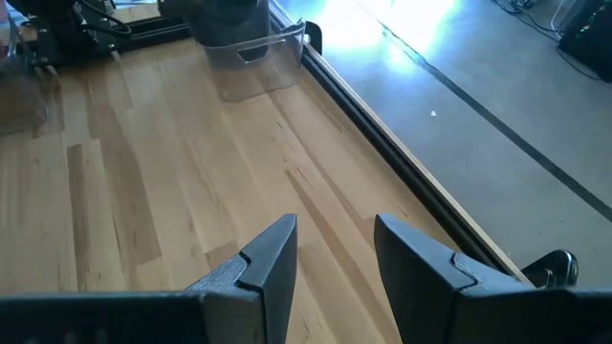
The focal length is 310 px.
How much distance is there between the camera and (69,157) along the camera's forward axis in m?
0.439

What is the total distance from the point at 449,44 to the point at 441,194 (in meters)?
2.389

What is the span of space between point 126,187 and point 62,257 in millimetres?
105

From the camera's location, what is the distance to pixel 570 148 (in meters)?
1.737

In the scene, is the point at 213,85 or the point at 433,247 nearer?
the point at 433,247

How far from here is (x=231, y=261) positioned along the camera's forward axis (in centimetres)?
7.0

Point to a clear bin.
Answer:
(254, 53)

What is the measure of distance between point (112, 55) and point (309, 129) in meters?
0.422

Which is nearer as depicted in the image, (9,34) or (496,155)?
(9,34)

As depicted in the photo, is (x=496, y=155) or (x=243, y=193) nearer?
(x=243, y=193)

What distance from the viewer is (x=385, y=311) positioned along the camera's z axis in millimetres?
330

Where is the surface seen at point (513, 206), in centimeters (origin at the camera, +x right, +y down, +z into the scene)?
(96.8, 16.2, 147.7)

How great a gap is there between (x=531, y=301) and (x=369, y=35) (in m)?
2.652

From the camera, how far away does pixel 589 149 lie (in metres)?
1.739

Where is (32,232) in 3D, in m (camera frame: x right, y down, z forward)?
(-0.337, 0.071, 0.368)

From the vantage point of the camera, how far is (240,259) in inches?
2.77

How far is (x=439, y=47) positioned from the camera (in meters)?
2.352

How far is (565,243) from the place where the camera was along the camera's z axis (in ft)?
4.493
